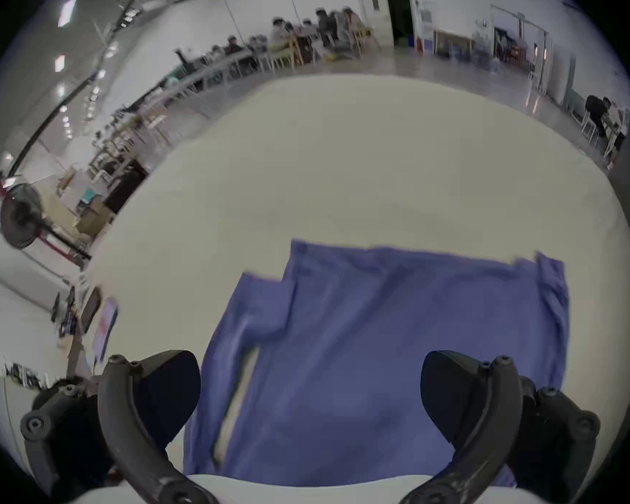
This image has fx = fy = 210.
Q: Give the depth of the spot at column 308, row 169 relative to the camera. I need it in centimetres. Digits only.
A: 36.9
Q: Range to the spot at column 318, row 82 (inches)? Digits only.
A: 26.9
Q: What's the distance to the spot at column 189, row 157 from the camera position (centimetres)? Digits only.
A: 54.9
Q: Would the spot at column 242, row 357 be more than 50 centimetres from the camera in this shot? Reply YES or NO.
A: NO
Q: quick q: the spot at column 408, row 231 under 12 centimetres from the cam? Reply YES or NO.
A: NO
